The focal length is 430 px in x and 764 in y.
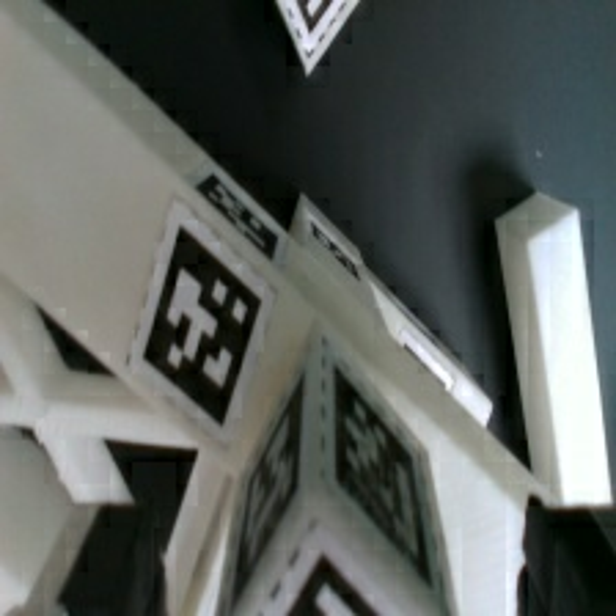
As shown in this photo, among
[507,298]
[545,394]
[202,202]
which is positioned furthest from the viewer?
[507,298]

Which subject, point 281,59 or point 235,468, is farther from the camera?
point 281,59

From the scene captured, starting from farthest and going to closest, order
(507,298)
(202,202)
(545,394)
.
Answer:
1. (507,298)
2. (545,394)
3. (202,202)

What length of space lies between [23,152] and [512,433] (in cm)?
20.9

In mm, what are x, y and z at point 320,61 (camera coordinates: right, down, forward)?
(3, -58, 186)

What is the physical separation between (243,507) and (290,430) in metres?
0.02

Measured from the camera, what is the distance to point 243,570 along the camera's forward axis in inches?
2.96

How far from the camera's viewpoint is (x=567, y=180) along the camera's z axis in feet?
0.65

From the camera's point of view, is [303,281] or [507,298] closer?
[303,281]

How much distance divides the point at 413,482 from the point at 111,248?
68mm

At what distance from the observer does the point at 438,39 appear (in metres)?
0.19

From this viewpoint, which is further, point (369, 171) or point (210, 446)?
point (369, 171)

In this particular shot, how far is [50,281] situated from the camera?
9.5 centimetres

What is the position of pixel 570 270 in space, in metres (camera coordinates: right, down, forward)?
(0.100, -0.007, 0.170)

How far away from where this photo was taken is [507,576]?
0.11 m

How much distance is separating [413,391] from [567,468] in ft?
0.39

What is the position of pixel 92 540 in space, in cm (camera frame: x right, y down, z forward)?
(-3.5, 2.1, 7.0)

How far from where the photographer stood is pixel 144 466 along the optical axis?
4.94 inches

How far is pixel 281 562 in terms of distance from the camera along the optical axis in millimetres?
64

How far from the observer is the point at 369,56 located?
18.7 centimetres

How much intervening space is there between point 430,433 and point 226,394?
47 millimetres

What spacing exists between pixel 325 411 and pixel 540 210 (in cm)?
14.5

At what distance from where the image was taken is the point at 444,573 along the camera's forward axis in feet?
0.24
